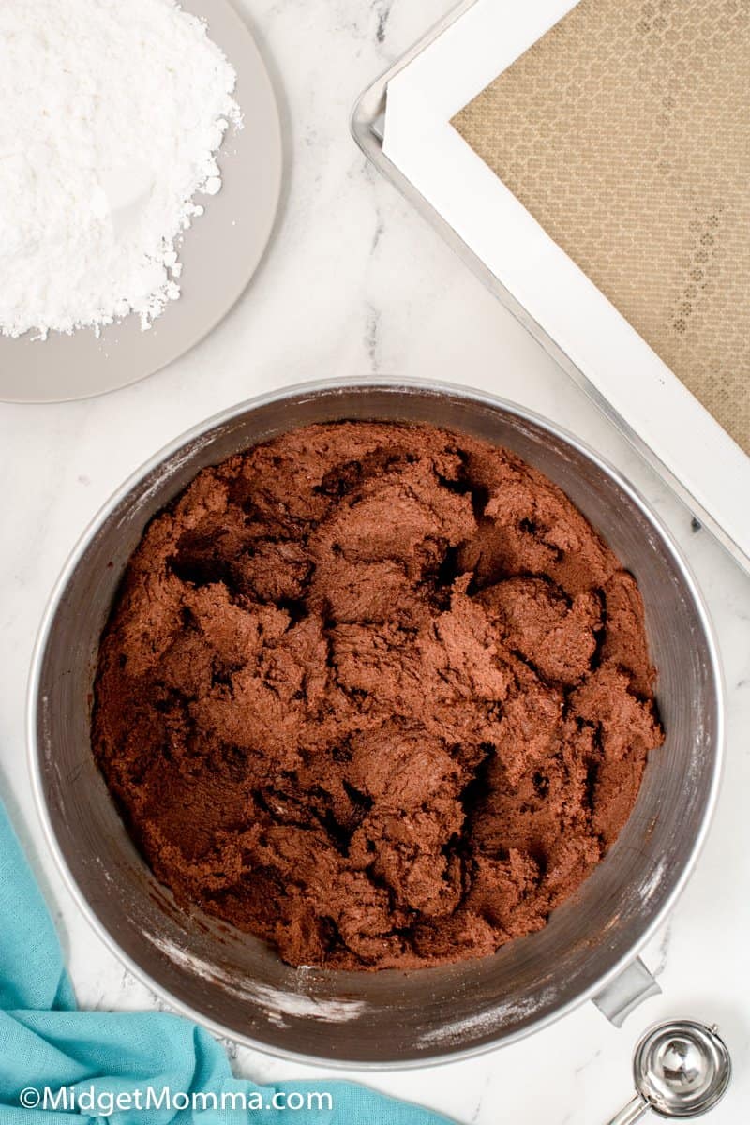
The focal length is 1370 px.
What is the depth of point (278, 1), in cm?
51.2
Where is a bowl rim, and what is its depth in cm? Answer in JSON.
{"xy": [313, 393], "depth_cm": 42.6}
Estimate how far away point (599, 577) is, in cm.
47.1
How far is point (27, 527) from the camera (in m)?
0.521
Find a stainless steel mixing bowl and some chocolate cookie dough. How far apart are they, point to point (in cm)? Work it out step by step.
Stainless steel mixing bowl: at (428, 994), depth ~ 47.1 cm
Chocolate cookie dough: at (377, 697), depth ~ 47.7 cm
Offset across the image ~ 10.3 cm
Depth offset = 47.7 - 47.1 = 0.6 cm
Straight-line distance = sqrt(offset across the image**2 + depth offset**2) = sqrt(10.3**2 + 0.6**2) = 10.3 cm
